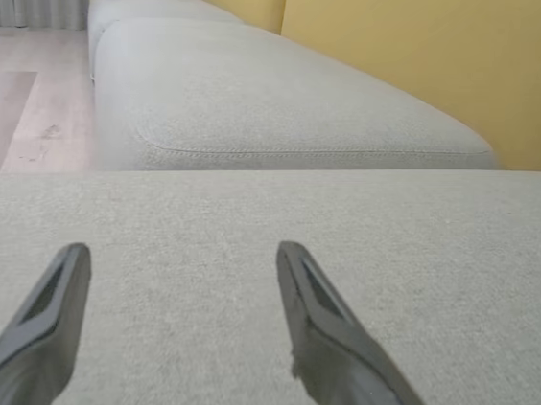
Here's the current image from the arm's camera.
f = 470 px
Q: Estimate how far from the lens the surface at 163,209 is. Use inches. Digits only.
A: 12.8
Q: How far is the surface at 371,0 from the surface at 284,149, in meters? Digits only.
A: 0.693
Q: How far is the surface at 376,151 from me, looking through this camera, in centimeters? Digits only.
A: 65.6
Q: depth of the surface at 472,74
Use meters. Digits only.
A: 0.863
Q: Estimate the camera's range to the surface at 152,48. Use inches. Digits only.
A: 38.5
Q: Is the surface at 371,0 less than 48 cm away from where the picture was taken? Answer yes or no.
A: No.
